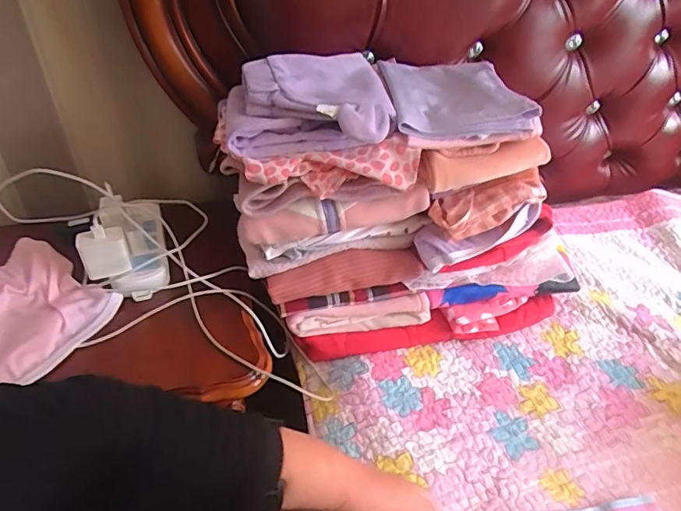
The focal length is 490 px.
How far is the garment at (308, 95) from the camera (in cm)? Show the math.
Edges: (221, 114), (389, 96)
Actual size ≈ 19.9 cm
Size in the image = sqrt((389 - 221)^2 + (114 - 96)^2) = 169 px
Distance = focal length * actual size / size in the image = 490 * 19.9 / 169 = 57.7 cm
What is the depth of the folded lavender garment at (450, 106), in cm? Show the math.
Edges: (392, 103), (537, 104)
Actual size ≈ 18.1 cm
Size in the image = sqrt((537 - 392)^2 + (104 - 103)^2) = 145 px
Distance = focal length * actual size / size in the image = 490 * 18.1 / 145 = 61.2 cm
